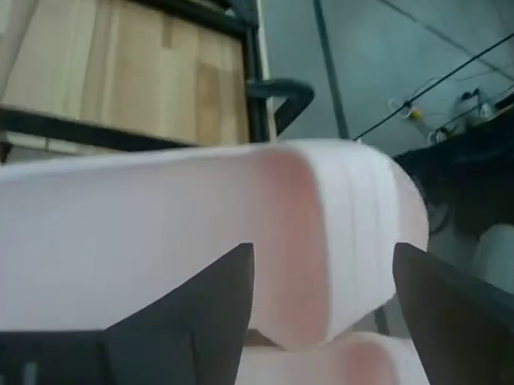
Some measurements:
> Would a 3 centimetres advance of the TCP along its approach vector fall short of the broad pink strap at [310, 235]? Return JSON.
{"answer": true}
